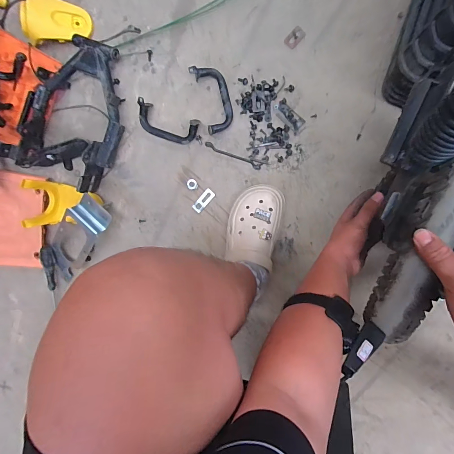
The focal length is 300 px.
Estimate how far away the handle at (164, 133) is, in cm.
69.1
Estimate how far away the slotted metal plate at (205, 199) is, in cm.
70.8
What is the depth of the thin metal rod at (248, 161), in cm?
68.4
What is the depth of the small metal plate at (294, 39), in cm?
65.0
